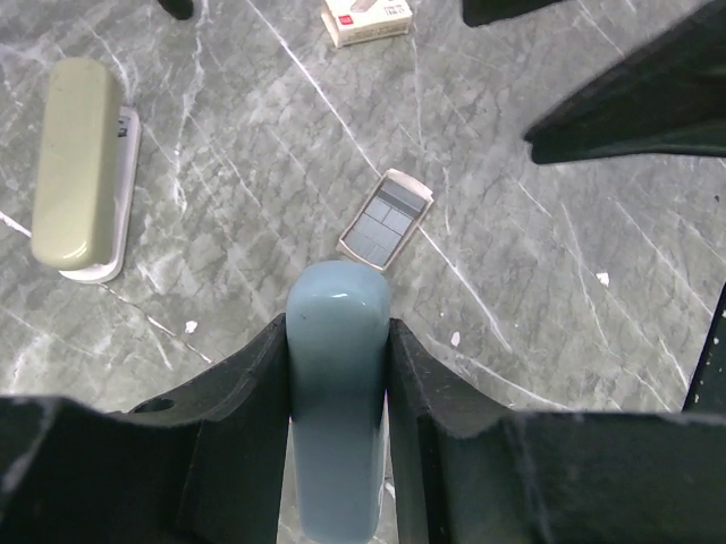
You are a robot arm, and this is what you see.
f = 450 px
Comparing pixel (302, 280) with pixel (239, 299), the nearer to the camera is pixel (302, 280).
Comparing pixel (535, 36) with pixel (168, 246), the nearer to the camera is pixel (168, 246).
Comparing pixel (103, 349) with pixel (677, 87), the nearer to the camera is pixel (677, 87).
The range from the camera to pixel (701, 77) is 8.9 centimetres.
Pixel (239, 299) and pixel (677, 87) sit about 20.3 centimetres from each other.
